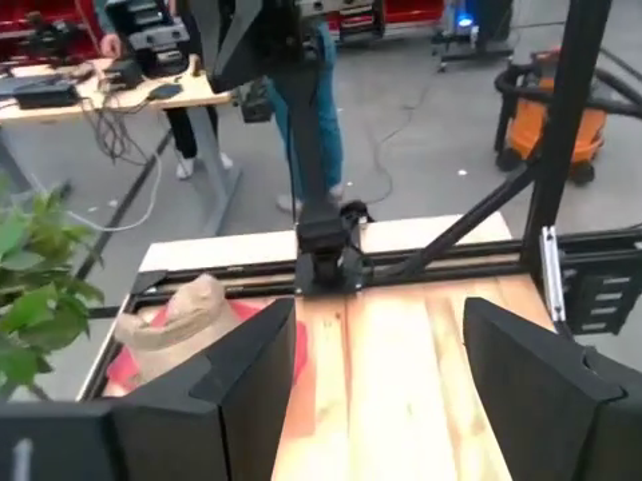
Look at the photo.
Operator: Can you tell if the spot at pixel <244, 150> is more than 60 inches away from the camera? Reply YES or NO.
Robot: YES.
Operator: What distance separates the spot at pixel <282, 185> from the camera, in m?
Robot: Its depth is about 2.763 meters.
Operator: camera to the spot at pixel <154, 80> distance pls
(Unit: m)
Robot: It's 2.172 meters away.
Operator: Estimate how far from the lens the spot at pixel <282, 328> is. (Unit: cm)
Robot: Maybe 8.9 centimeters.
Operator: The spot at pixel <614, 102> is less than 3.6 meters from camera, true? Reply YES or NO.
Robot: YES.
